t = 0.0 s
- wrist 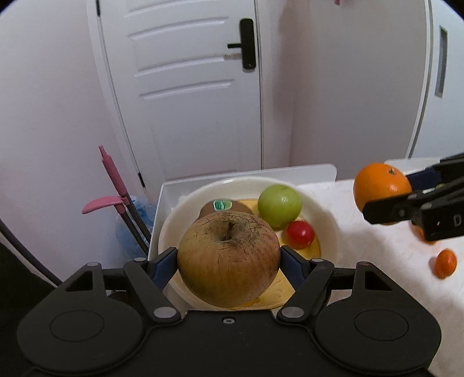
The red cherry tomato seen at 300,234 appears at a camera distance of 22.5 centimeters.
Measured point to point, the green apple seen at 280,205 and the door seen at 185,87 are 96.9 centimeters apart.
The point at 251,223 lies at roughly 13.7 centimeters from the camera.
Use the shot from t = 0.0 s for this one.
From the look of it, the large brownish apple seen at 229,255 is 11.8 centimeters from the camera.
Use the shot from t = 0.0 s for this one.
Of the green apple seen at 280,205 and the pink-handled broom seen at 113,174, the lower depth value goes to the green apple.
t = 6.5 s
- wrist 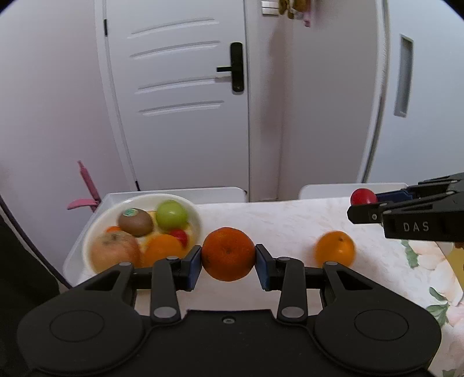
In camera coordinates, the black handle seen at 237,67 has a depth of 95.4 centimeters.
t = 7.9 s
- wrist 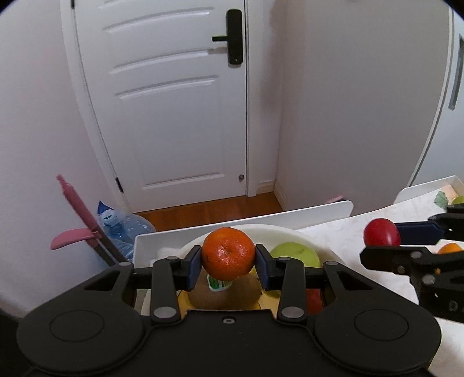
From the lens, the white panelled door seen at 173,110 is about 94.3 centimeters away.
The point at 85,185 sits 85.0 centimeters from the camera.
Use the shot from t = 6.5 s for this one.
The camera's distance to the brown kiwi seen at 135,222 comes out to 31.9 centimeters.
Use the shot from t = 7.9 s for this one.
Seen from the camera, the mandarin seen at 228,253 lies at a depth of 12.8 centimeters.
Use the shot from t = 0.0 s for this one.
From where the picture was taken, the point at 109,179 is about 97.3 centimeters away.
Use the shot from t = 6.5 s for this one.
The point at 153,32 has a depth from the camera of 82.6 centimeters.
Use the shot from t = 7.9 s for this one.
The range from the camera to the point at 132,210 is 130.2 centimeters.
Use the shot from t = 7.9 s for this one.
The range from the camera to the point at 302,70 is 74.2 centimeters.
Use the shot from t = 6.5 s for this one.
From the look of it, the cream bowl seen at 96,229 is 31.3 centimeters from the camera.
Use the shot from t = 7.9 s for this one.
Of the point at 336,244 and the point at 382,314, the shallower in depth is the point at 382,314.
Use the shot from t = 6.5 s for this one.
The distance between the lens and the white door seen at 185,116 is 112.7 centimeters.
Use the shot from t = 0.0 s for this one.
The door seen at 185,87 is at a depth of 96.5 centimeters.
